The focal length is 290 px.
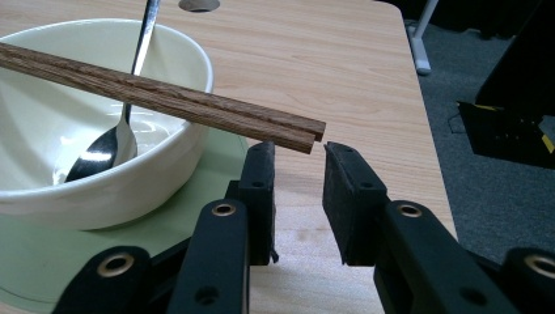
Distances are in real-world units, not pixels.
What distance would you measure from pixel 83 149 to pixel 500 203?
119.5 centimetres

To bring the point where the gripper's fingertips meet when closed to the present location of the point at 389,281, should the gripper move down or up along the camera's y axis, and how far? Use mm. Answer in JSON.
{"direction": "down", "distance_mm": 24}

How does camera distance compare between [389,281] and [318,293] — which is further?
[318,293]

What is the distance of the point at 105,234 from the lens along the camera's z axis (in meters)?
0.15

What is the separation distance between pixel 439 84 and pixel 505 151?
45.9cm

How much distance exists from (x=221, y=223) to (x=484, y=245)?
106.2cm

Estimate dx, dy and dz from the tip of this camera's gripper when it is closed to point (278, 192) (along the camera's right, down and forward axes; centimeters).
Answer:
(-0.8, 1.6, 6.5)

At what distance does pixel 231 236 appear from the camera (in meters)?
0.06

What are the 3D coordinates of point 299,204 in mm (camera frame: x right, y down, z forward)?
(13, 29, 173)

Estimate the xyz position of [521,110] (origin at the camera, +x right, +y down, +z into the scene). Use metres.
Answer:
(0.956, -0.181, 1.103)

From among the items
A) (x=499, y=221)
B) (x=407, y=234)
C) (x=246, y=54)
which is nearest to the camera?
(x=407, y=234)

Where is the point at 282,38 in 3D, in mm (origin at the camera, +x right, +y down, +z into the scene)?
(5, -126, 302)

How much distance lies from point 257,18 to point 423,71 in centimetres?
136.4

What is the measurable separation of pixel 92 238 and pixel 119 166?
0.08 metres

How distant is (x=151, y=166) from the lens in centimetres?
10.6

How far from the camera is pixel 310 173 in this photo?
189 millimetres

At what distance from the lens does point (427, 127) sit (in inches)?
8.85

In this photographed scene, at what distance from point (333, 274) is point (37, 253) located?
14.9 cm

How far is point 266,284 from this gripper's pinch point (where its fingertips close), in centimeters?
6.6

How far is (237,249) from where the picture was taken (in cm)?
5.8

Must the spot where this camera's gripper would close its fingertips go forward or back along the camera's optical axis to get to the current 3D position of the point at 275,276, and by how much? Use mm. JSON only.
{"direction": "forward", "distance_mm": 32}

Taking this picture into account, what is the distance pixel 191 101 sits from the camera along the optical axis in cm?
10.0

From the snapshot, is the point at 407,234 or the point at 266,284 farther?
the point at 266,284

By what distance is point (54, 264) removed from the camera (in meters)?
0.14

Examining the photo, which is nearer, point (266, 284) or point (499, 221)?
point (266, 284)

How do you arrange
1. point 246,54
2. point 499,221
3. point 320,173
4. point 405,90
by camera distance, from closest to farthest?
point 320,173, point 405,90, point 246,54, point 499,221

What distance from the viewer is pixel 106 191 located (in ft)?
0.33
